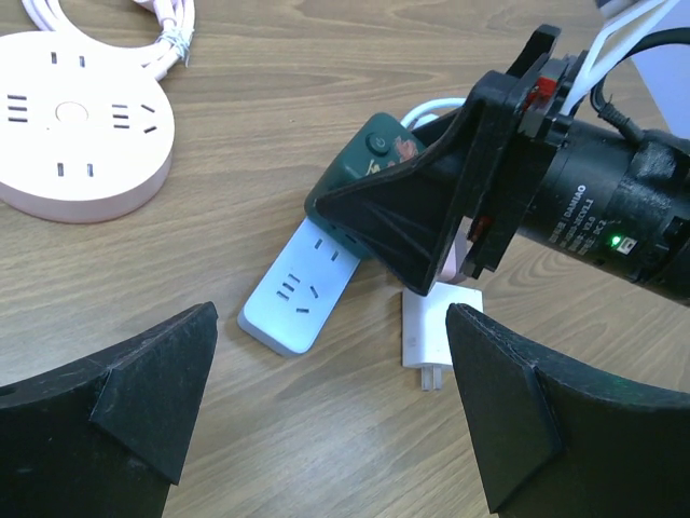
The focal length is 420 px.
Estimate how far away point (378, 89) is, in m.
0.365
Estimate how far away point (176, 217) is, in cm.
25.4
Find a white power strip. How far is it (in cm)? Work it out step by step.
Location: (291, 304)
Opposite edges: (265, 343), (335, 241)
Size in pixels = √((335 - 265)² + (343 - 241)²) = 124 px
Actual size ≈ 7.5 cm
Distance from the camera = focal length · actual size / size in pixels = 420 · 7.5 / 124 = 25.4 cm
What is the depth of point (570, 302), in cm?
39.2
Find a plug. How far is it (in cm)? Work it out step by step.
Location: (425, 337)
Opposite edges: (442, 283), (442, 382)
Size in pixels = 382 - 283 = 99 px
Actual size ≈ 6.7 cm
Distance from the camera = focal length · actual size / size in pixels = 420 · 6.7 / 99 = 28.4 cm
